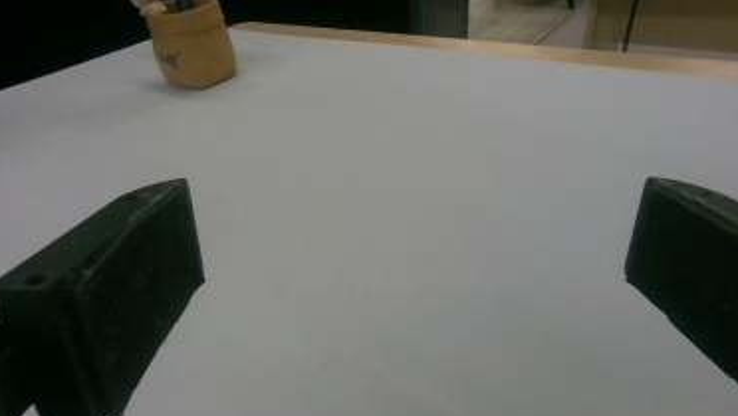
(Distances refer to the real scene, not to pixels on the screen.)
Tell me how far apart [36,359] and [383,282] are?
0.536 ft

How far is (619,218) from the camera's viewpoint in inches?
8.80

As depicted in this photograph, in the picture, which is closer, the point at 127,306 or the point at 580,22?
the point at 127,306

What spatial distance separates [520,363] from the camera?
0.168 m

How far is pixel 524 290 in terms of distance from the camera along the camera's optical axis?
0.644 feet

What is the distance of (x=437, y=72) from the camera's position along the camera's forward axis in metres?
0.421

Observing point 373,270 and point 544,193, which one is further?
point 544,193

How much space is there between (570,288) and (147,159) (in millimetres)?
317

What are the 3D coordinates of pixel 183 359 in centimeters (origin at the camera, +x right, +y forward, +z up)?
(-8.1, 19.2, -6.7)

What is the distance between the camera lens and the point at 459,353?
0.176 metres

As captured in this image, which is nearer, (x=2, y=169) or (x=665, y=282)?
(x=665, y=282)

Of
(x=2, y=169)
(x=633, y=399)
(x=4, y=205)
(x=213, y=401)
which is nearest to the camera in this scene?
(x=633, y=399)

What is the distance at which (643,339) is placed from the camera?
0.168m

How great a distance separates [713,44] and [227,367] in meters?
1.641

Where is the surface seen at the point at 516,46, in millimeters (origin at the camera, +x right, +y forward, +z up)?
(175, 502, 192)

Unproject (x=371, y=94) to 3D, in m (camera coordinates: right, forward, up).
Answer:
(0.003, 0.396, 0.105)

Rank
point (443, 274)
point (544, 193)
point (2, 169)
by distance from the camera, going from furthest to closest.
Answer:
point (2, 169), point (544, 193), point (443, 274)

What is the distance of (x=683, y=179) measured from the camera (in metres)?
0.242

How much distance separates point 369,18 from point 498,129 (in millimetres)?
1482

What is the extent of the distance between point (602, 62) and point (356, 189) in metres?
0.321

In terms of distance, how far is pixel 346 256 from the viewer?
0.754 ft

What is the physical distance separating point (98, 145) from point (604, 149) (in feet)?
1.317

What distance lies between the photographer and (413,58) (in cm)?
46.1
